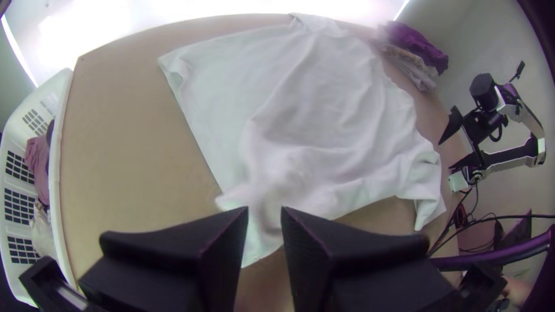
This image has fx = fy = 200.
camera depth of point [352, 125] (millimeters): 363
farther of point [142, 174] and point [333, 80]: point [333, 80]
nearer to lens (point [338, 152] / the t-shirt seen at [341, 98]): point [338, 152]
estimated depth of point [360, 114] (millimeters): 380
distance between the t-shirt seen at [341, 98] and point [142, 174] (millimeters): 403
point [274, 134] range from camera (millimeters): 320
